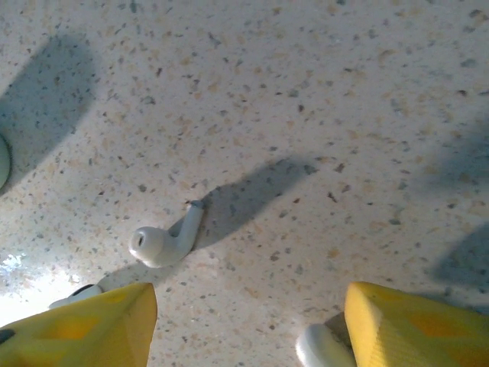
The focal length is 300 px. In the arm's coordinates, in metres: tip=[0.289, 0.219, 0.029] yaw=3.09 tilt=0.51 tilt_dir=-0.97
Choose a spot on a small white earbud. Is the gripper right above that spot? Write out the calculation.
Small white earbud: pixel (153, 246)
Going straight down, the gripper lands at: (267, 276)
Gap right in the picture ≈ -0.038 m
Gap up in the picture ≈ 0.012 m
Picture right, in the arm's axes = (cos(yaw), sin(yaw)) = (cos(3.09), sin(3.09)) = (-0.999, 0.052)
Picture up, in the arm's axes = (-sin(yaw), cos(yaw)) = (-0.052, -0.999)
Move = gap right * picture right + gap up * picture up = -0.038 * (-0.999, 0.052) + 0.012 * (-0.052, -0.999) = (0.037, -0.014) m
Goal = tip + move = (0.289, 0.219) + (0.037, -0.014) = (0.326, 0.205) m
Length of the move = sqrt(0.037^2 + (-0.014)^2) = 0.040 m
Lined up (within 0.02 m)? 0.040 >= 0.02, so no
